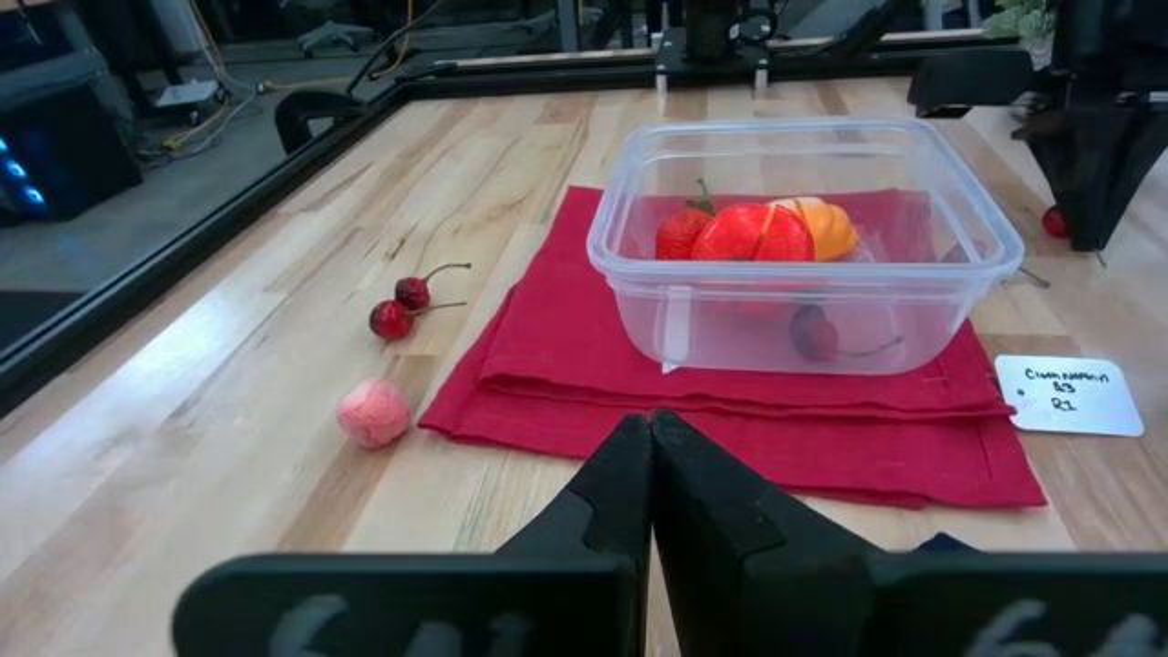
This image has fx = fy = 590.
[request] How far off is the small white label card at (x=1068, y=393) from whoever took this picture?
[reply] 258mm
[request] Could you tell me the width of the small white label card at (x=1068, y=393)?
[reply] 55mm
